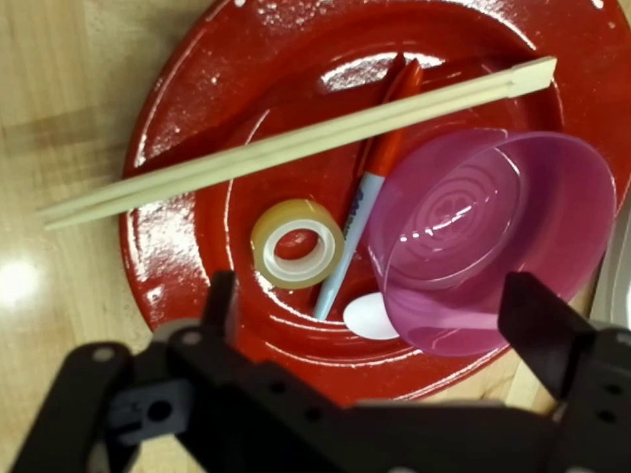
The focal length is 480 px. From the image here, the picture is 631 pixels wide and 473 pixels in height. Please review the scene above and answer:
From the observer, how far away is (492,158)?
0.839 ft

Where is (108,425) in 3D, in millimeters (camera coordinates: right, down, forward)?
(-40, 36, 89)

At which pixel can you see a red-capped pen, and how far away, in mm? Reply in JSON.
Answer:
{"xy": [371, 190], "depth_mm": 236}

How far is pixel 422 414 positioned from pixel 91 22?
17.7 centimetres

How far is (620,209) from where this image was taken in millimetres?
277

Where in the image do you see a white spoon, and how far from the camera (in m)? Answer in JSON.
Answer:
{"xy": [369, 316], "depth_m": 0.282}

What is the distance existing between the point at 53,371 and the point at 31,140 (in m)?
0.128

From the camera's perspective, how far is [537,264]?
0.284 m

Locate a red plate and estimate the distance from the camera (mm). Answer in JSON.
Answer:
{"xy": [179, 121], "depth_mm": 188}

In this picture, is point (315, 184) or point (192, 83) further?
point (315, 184)

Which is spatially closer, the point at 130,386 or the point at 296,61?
the point at 130,386

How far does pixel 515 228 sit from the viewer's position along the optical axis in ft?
0.930

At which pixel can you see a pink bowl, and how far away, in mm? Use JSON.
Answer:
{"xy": [574, 198], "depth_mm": 257}

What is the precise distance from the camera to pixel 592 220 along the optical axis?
25.7 centimetres

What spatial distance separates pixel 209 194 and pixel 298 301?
8.3 centimetres

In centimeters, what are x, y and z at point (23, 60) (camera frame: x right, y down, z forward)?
(-11.2, -6.8, 17.7)

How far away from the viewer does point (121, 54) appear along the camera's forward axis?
18.6cm

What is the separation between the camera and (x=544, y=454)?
7.7cm

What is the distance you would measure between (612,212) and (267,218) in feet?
0.549

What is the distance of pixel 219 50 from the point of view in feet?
0.592

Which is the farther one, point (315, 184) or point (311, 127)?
point (315, 184)
